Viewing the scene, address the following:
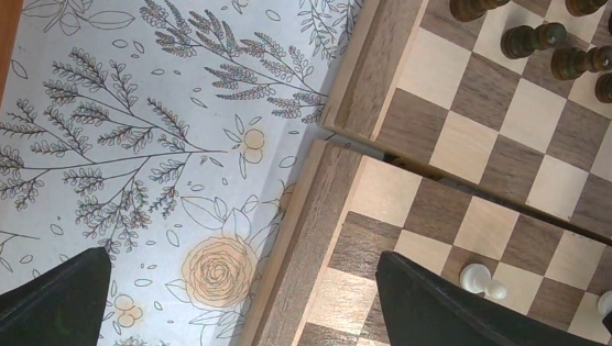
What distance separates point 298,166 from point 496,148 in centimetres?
10.0

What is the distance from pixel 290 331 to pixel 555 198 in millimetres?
158

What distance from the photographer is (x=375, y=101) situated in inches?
9.04

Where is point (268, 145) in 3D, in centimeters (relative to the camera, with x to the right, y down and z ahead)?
(-2.0, -1.4, 24.4)

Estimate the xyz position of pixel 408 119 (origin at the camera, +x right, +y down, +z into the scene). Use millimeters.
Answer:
(48, -25, 236)

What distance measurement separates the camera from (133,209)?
22.7cm

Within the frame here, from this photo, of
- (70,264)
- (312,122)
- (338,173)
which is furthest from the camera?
(312,122)

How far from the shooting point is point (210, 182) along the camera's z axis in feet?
0.78

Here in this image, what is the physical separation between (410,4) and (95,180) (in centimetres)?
17.1

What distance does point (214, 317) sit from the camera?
0.805 feet

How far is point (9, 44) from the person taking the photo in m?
0.20

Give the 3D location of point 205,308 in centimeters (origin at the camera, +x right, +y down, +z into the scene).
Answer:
(-5.4, 7.2, 24.3)

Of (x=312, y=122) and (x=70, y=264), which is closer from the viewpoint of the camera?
(x=70, y=264)

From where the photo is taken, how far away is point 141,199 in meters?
0.23

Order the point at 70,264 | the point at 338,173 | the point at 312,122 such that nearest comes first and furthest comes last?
the point at 70,264 → the point at 338,173 → the point at 312,122

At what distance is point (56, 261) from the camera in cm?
21.8

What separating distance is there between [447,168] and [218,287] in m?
0.13

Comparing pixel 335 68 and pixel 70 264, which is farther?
pixel 335 68

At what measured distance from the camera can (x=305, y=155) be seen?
0.25 metres

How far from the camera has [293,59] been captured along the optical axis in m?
0.24

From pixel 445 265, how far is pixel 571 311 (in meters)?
0.09

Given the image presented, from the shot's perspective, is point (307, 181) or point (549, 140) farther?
point (549, 140)

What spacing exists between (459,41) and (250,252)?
0.481 feet
